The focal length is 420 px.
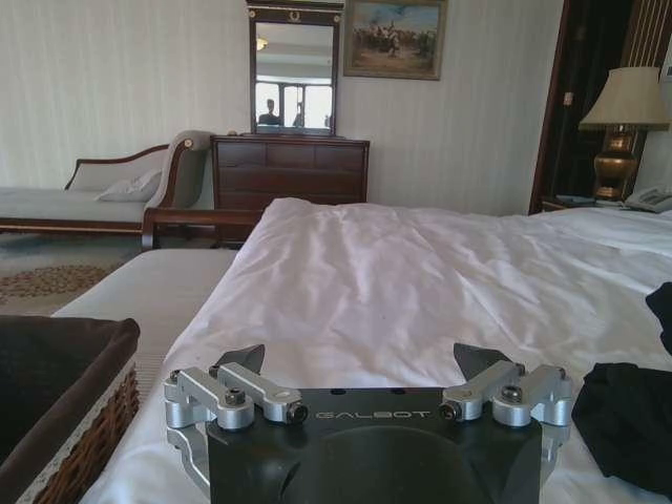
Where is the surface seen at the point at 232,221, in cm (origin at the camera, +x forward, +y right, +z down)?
(166.7, -42.2, -14.9)

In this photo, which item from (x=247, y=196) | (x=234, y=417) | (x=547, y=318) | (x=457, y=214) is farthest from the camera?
(x=247, y=196)

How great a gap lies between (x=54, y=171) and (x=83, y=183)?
12.98 inches

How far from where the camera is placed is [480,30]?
3.31m

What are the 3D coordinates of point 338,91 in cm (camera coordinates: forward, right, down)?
(337.1, 0.8, -135.4)

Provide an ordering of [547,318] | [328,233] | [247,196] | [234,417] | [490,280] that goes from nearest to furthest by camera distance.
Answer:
1. [234,417]
2. [547,318]
3. [490,280]
4. [328,233]
5. [247,196]

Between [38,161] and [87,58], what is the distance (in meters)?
0.92

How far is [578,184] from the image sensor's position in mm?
3496

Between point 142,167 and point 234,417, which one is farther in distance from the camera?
point 142,167

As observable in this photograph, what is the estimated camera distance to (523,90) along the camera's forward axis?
345.6cm

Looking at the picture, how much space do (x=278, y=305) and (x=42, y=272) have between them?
102.65 inches

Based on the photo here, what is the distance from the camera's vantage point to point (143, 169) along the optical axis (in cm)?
326.7

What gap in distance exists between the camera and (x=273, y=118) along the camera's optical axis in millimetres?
3353

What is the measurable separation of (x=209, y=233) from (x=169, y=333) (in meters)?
2.70

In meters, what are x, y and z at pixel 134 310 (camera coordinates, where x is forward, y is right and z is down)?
(1.044, -0.512, 0.132)

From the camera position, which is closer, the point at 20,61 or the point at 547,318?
the point at 547,318

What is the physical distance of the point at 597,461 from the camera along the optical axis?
1.209 ft

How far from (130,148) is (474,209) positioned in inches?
116.69

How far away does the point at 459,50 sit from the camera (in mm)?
3343

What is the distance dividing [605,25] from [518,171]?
1.22 meters

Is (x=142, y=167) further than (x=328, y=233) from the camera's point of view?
Yes

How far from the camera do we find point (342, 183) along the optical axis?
3.11 meters

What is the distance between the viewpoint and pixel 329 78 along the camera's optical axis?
3303 millimetres
